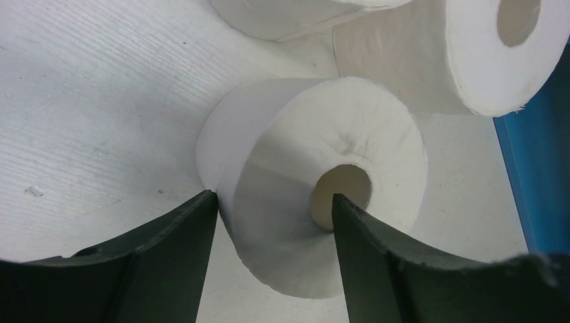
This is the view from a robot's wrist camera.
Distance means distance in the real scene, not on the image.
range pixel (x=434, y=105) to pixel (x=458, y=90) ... 0.025 meters
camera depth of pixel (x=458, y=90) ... 0.154 meters
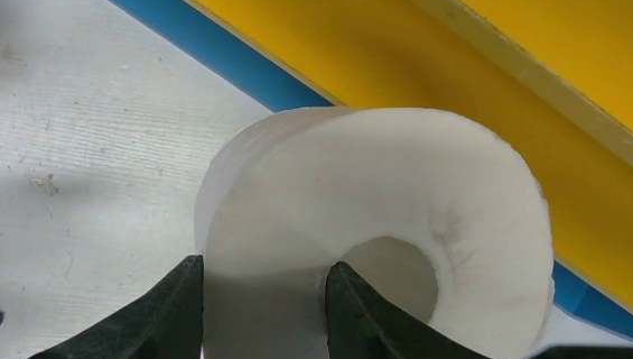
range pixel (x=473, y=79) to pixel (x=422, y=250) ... 0.143 meters
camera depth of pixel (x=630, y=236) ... 0.273 meters
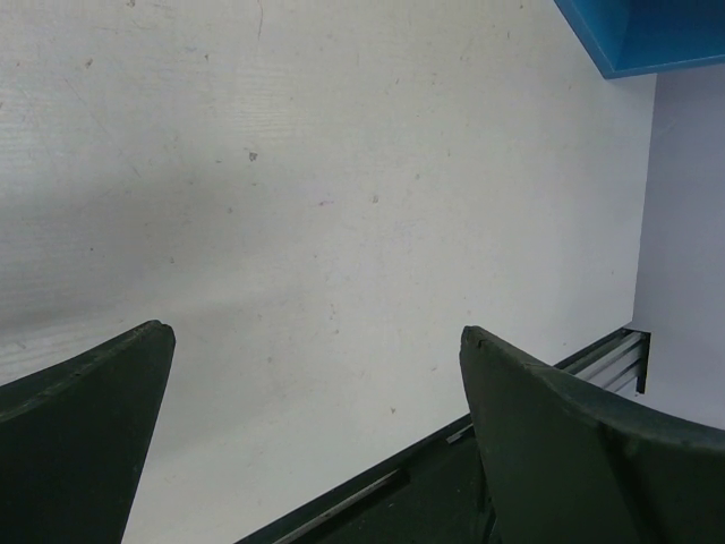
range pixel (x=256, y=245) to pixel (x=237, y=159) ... 0.047 meters
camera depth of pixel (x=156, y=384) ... 0.135 meters
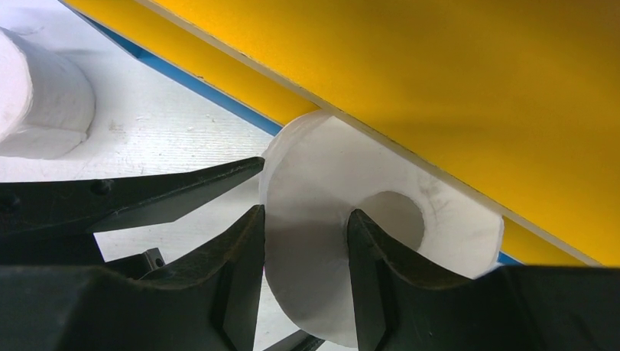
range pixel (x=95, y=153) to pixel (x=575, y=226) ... 0.423 meters
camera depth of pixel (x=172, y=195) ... 0.162 meters
